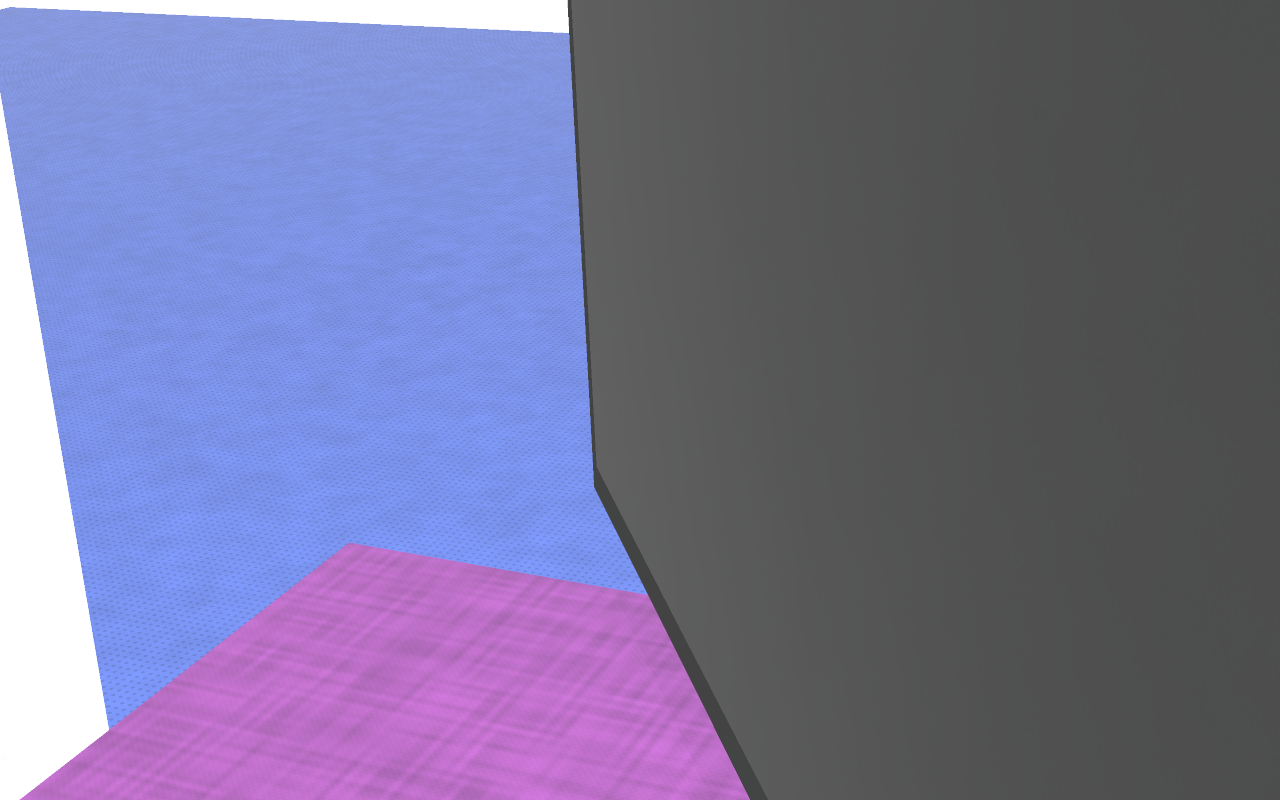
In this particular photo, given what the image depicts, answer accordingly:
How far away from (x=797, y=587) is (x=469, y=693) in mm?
278

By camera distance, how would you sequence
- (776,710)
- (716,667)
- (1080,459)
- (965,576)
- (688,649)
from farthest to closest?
(688,649) > (716,667) > (776,710) > (965,576) > (1080,459)

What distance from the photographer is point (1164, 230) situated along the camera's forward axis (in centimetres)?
20.1

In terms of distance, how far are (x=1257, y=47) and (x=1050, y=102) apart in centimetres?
4.8

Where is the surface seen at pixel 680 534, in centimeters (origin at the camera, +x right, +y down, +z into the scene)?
(1.0, 3.4, 47.0)

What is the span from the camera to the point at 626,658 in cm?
64.1

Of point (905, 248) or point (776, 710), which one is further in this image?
point (776, 710)

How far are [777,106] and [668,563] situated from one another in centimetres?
17.9

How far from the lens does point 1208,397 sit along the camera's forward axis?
196 mm

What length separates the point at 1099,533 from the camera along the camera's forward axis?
227 millimetres

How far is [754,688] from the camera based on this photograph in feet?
1.351

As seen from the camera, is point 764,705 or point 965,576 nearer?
point 965,576

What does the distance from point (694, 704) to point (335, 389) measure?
7.247 feet

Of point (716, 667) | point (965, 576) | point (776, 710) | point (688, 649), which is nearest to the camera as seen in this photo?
point (965, 576)

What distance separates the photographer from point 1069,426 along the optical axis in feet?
0.760

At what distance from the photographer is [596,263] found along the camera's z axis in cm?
54.0

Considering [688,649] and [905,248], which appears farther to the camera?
[688,649]

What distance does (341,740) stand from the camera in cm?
60.0

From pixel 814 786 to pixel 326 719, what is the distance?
0.911 ft

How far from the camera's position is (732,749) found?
44.3cm

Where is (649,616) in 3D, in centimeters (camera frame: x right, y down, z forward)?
(0.3, 7.7, 66.8)

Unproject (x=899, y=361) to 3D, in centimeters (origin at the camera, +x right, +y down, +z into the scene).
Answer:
(4.0, -0.6, 29.1)

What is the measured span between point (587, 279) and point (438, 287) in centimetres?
265.8
